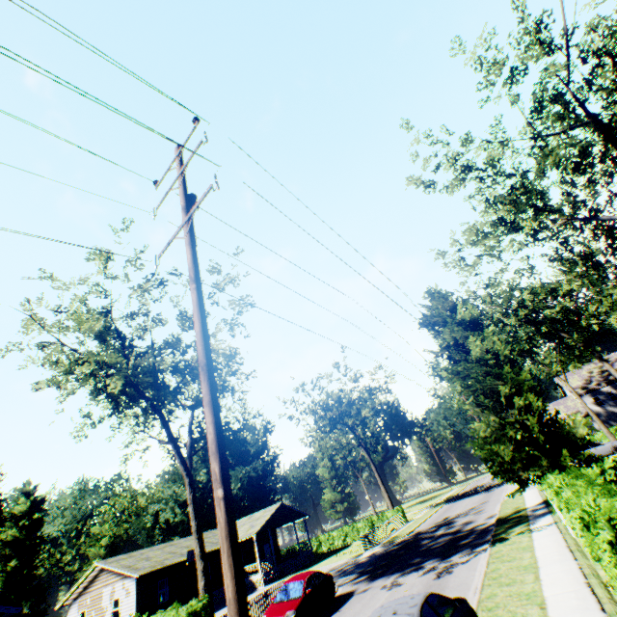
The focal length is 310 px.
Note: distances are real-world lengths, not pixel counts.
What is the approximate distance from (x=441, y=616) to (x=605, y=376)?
6480 centimetres

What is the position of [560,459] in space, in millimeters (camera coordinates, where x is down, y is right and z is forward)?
(8551, 14288, 17484)

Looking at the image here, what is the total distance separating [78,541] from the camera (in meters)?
68.5

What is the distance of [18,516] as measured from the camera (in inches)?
1983

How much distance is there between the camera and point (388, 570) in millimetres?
18219

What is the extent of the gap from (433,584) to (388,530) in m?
25.1

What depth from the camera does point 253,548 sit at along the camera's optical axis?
37906mm

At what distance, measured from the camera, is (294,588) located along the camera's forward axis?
14695 mm

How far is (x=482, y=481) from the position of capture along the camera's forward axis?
6144cm

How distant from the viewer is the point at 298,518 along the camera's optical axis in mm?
39875

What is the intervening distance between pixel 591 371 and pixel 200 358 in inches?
2821

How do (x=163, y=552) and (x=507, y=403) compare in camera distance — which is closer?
(x=507, y=403)

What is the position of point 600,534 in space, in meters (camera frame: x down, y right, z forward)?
(3.57, 4.60, 4.87)

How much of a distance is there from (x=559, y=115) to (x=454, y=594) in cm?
2265

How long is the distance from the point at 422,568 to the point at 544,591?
9.20 m

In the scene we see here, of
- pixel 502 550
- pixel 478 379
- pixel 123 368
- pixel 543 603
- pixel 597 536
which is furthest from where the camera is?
pixel 478 379

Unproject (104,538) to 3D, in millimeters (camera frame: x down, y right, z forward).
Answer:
(49470, -43870, 66375)

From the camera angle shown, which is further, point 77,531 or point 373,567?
point 77,531

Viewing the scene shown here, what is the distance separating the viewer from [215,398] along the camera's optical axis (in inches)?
162

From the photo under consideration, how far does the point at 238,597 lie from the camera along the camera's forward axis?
117 inches

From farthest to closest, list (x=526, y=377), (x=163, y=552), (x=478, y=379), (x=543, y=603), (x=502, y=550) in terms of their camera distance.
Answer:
(x=163, y=552) → (x=478, y=379) → (x=526, y=377) → (x=502, y=550) → (x=543, y=603)

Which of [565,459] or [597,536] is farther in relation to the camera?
[565,459]

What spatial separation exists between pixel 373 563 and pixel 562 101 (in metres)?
30.5
